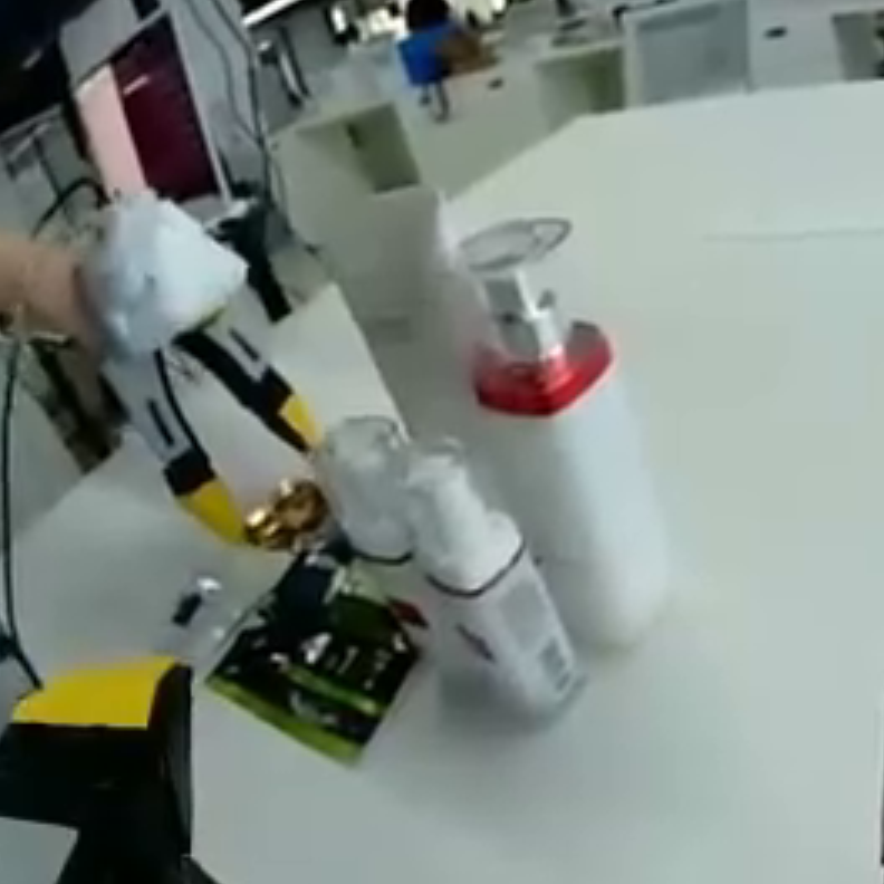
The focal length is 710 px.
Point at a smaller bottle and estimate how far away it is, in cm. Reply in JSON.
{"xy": [503, 641], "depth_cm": 21.6}
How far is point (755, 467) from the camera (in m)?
0.330
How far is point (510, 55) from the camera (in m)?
2.924
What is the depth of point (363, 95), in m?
3.345
